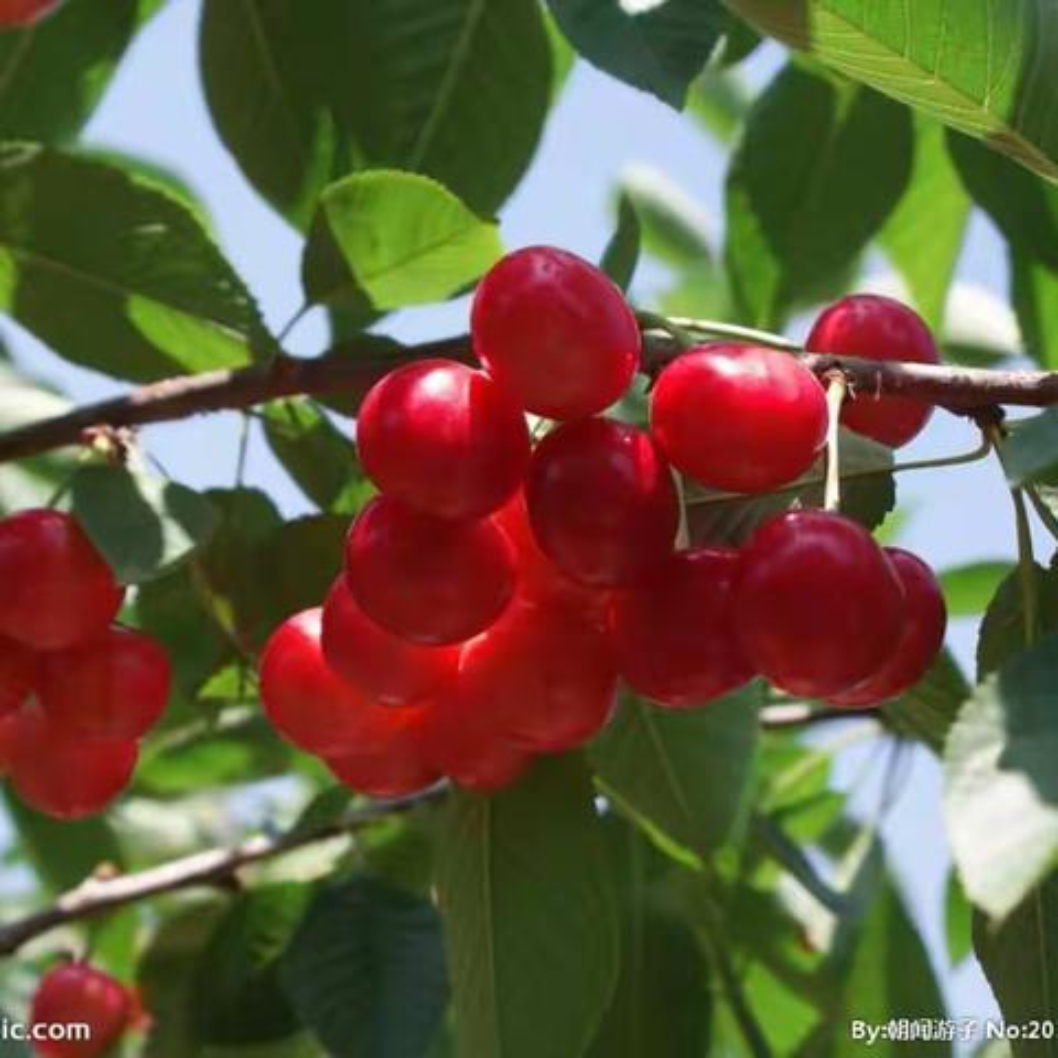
### What is the longest measurement of the cluster of cherries at pixel (x=587, y=545)?
[1] 7.8 cm
[2] 4.4 cm
1

### Planning a pinch grasp on the ripe fruit at pixel (x=816, y=602): how wide is it?
[1] 8.4 cm
[2] 2.0 cm
[3] 4.1 cm
[4] 17.4 cm
2

### Depth of the green leaf at pixel (x=810, y=188) from the viewer?
[1] 28.6 cm
[2] 52.1 cm
[3] 94.8 cm
2

